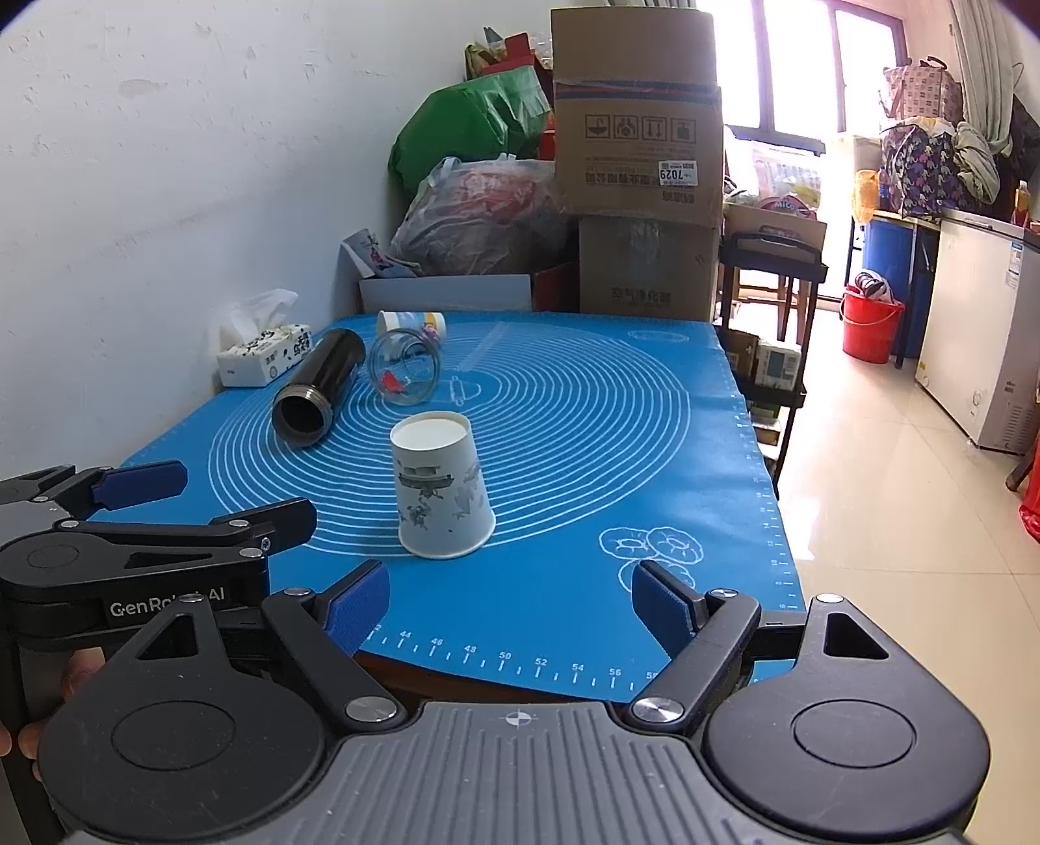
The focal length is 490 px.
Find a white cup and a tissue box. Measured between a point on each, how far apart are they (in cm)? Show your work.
White cup: at (446, 517), depth ≈ 29.8 cm
Tissue box: at (258, 362), depth ≈ 57.8 cm
Difference across the image ≈ 34.7 cm
Depth difference = 57.8 - 29.8 = 28.0 cm
Straight-line distance = √(difference across the image² + depth difference²) = √(34.7² + 28.0²) = 44.6 cm
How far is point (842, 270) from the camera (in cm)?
233.0
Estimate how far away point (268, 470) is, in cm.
41.4
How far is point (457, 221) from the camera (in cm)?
83.9
